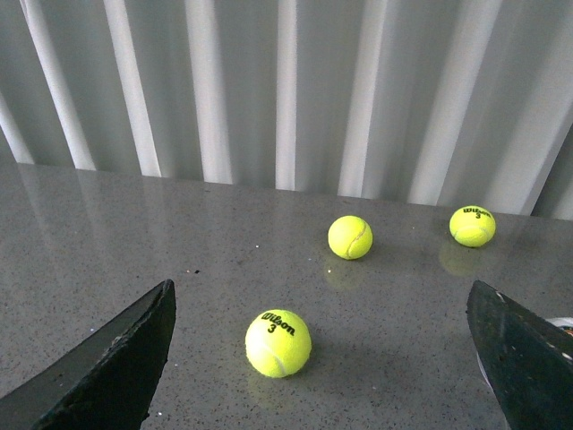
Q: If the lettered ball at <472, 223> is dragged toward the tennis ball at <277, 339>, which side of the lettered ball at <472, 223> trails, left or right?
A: right
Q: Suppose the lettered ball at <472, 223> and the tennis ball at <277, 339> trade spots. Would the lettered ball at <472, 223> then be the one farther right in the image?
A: no
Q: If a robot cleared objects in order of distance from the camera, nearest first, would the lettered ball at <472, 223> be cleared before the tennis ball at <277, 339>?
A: no
